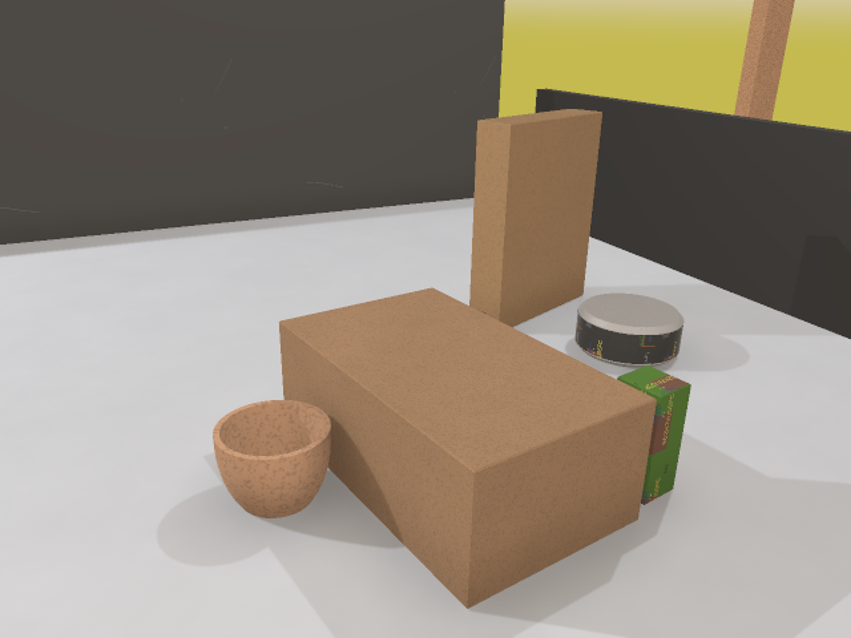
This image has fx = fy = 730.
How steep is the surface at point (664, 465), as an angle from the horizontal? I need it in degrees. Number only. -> 90
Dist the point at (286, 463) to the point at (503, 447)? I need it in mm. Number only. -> 117
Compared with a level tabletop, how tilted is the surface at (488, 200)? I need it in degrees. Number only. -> 90
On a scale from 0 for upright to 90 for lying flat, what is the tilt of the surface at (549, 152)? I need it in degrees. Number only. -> 0
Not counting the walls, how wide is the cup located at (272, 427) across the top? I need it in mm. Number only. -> 57
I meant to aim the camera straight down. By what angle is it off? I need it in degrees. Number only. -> 68
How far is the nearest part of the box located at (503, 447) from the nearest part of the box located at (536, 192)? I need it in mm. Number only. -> 110
